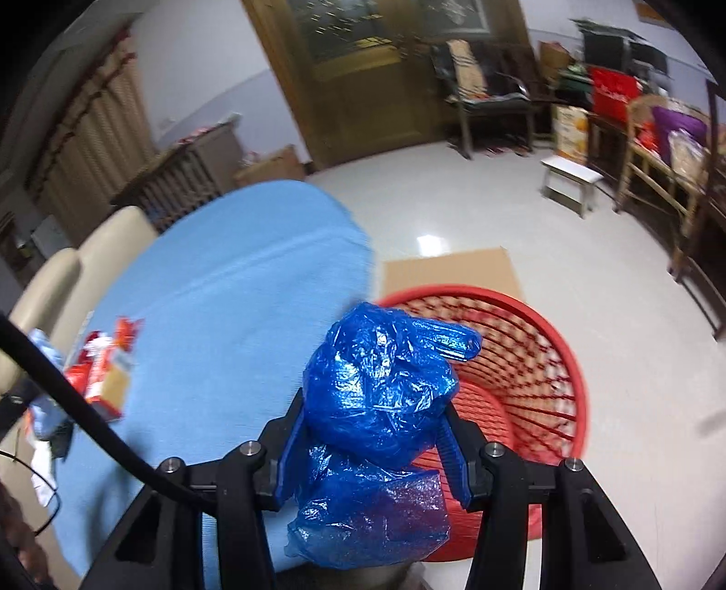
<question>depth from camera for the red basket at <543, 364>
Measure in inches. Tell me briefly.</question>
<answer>About 8.4 inches from the camera.</answer>
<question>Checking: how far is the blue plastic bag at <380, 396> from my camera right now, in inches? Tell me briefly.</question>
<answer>The blue plastic bag at <380, 396> sits about 3.4 inches away.</answer>
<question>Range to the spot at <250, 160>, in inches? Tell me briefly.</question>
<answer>Approximately 85.2 inches.</answer>
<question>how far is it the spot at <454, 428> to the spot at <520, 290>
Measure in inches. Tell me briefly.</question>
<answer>Estimated: 15.4 inches.</answer>
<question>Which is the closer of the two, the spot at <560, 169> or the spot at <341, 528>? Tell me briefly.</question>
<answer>It looks like the spot at <341, 528> is nearer.</answer>
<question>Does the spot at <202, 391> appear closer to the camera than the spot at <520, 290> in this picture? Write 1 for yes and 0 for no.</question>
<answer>1</answer>
